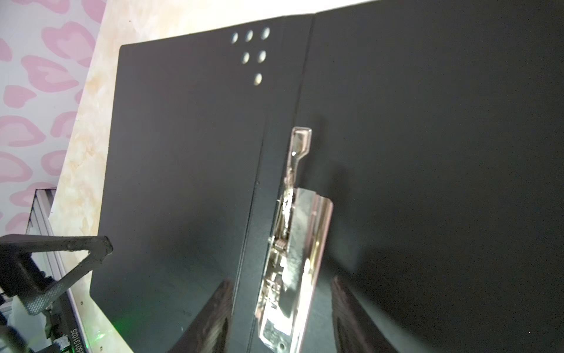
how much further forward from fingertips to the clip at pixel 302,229 Moving straight along its axis, the tool tip reaches the level of the clip at pixel 302,229 after 29 millimeters.
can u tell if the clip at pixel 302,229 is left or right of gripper In this image, the clip at pixel 302,229 sits on the gripper's right.
